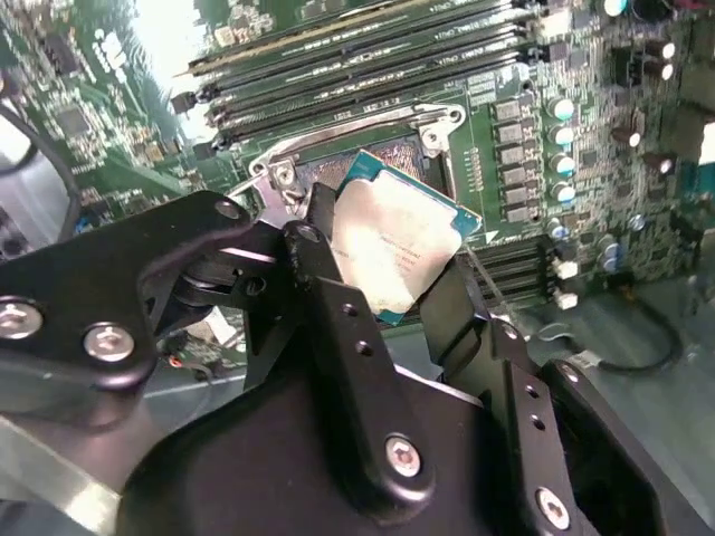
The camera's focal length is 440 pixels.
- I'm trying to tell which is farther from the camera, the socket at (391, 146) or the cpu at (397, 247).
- The socket is the farther one.
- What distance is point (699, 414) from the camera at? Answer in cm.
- Close to 17.8 centimetres.
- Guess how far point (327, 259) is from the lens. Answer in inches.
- Somewhere near 4.3 inches.
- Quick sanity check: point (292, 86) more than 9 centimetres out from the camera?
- Yes.
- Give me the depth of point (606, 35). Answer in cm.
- Roughly 18.1 centimetres.
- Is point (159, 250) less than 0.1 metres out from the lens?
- Yes.
